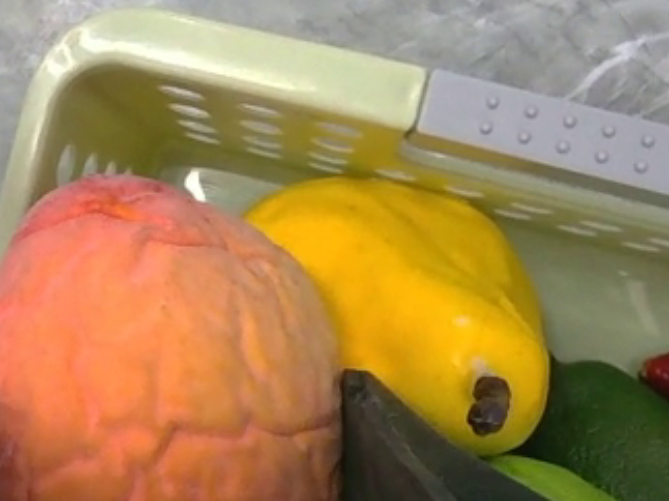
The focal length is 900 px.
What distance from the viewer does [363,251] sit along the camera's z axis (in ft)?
0.545

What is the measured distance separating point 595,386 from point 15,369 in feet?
0.440

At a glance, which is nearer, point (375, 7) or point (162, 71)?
point (162, 71)

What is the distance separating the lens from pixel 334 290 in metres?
0.161

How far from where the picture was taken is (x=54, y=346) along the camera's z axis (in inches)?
4.55

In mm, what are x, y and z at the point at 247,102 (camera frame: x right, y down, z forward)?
(-16, -26, 160)

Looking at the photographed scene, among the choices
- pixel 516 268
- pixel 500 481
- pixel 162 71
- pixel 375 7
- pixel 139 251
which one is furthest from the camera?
pixel 375 7

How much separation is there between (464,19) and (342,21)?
0.100ft

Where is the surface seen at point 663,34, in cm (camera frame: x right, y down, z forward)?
(8.0, -5.3, 23.7)

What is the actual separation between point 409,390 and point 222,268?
0.043 m

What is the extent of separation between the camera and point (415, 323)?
0.497 feet

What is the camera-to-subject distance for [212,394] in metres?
0.118

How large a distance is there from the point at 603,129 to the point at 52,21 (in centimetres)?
14.5

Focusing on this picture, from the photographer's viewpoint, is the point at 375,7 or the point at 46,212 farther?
the point at 375,7

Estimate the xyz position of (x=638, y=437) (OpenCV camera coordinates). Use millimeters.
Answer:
(61, 38, 193)

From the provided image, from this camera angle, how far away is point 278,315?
12.9 cm

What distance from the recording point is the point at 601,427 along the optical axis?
0.197m

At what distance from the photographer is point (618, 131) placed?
154 mm

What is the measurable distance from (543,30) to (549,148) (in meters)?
0.092

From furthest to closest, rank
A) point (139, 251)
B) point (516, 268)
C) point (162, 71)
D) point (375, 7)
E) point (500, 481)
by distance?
point (375, 7) > point (516, 268) > point (162, 71) > point (139, 251) > point (500, 481)

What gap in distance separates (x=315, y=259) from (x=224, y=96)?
0.035m

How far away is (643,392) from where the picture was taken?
20.4 cm

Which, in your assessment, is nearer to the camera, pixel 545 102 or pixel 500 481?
pixel 500 481
